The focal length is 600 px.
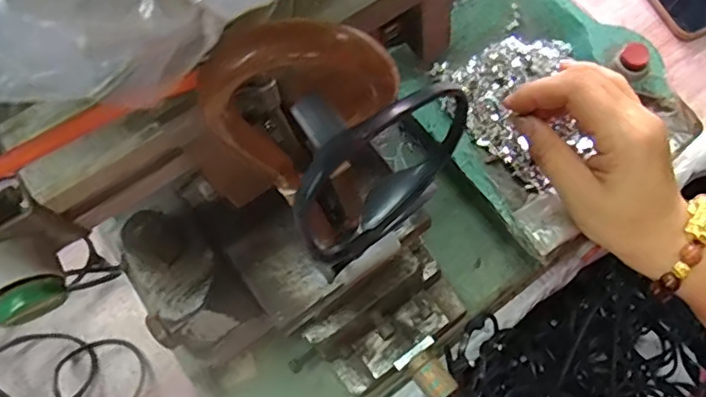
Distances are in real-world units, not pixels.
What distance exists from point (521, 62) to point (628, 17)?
0.488 ft

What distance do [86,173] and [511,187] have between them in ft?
0.859

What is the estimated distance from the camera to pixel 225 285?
25.1 cm

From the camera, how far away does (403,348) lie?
34.6 centimetres

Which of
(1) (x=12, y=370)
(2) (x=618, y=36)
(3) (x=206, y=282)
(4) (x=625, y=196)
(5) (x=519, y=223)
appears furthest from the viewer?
(1) (x=12, y=370)

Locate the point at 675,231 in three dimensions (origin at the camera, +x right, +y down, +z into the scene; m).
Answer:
(0.183, 0.019, 0.315)

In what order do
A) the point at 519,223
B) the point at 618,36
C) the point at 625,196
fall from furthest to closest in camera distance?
the point at 618,36, the point at 519,223, the point at 625,196

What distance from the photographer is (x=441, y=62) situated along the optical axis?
0.418m

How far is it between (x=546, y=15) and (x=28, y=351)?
0.432 m

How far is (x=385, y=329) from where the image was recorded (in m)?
0.305

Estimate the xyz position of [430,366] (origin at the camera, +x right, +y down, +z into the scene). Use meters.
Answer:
(0.044, 0.093, 0.329)

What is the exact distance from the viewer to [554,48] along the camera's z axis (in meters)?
0.410

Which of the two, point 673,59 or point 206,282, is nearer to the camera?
point 206,282

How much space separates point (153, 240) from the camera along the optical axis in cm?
24.7

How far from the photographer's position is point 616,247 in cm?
32.6

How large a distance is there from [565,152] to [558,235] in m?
0.054

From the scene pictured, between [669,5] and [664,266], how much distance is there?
271 mm

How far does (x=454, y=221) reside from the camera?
1.295 ft

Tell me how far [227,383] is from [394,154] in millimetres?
177

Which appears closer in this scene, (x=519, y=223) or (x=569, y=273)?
(x=519, y=223)

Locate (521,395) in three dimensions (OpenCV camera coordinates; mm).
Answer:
(112, 131, 384)

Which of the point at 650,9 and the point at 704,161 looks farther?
the point at 650,9

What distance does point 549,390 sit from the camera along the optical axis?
390mm
